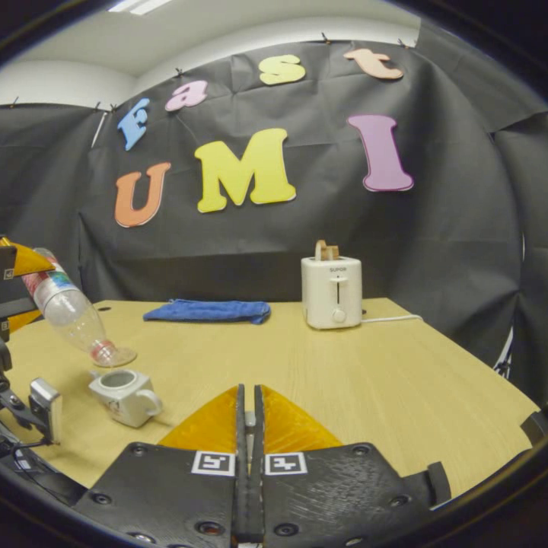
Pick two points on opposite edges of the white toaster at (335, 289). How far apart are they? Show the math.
Physical span: about 12.9 cm
Endpoints: (302, 291), (361, 289)
Span in pixels = sqrt((361 - 302)^2 + (291 - 289)^2) = 59 px
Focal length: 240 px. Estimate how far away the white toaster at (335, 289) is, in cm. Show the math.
Distance = focal length * physical span / span in pixels = 240 * 12.9 / 59 = 52.5 cm
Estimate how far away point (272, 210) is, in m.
0.732
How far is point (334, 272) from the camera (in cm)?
48.3
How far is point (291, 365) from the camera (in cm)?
36.5
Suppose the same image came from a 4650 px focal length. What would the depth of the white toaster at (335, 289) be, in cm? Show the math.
Distance = focal length * physical span / span in pixels = 4650 * 12.9 / 59 = 1016.7 cm
